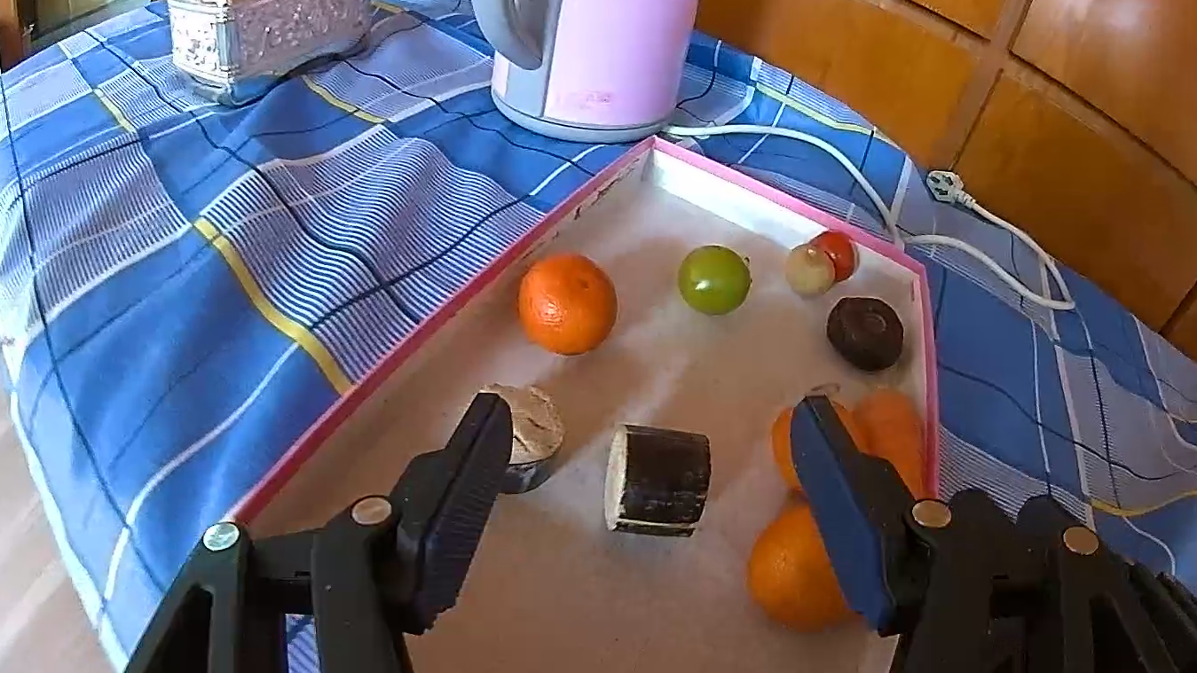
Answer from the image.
To drag the dark round fruit located at (865, 333) away from the centre of the photo, which way should it be pulled, left or right?
=> right
After rotating the image 180 degrees, would the green fruit located at (714, 280) be shown lower than the carrot?
=> yes
